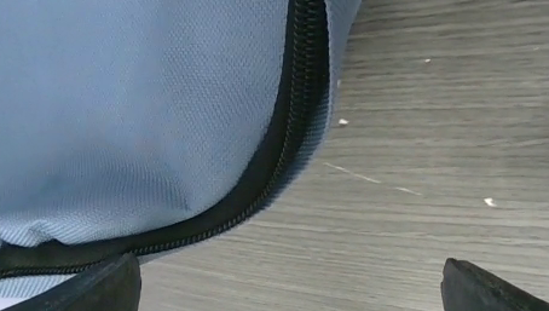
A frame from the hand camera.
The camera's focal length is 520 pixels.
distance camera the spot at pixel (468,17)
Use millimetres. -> about 146 millimetres
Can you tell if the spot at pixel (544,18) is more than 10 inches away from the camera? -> no
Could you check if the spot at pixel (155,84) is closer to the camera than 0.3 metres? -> yes
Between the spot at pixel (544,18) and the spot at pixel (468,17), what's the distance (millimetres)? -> about 20 millimetres
